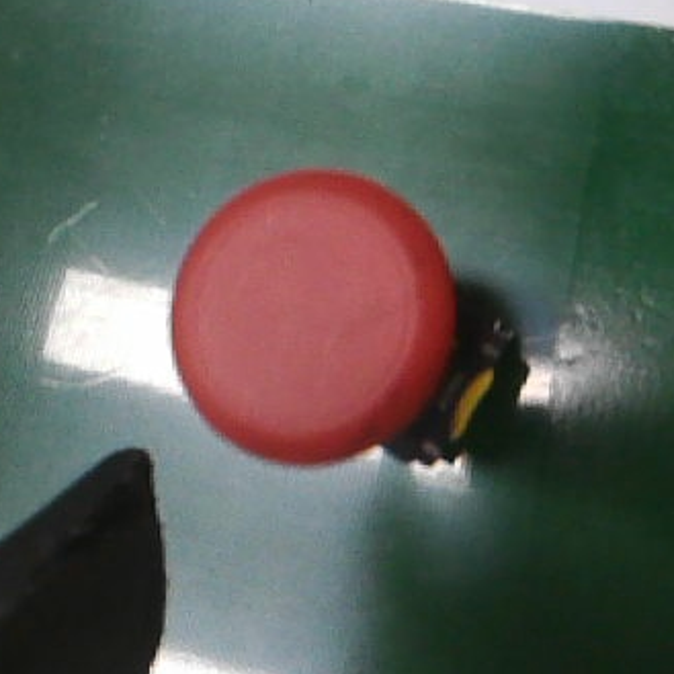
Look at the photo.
would the red button near (x=312, y=289) be more than 7 cm across
Write 1 for yes and 0 for no.
=> 0
how far away is the red button near (x=312, y=289) from the camera in this shot
Answer in centimeters.
=> About 13.2 cm.
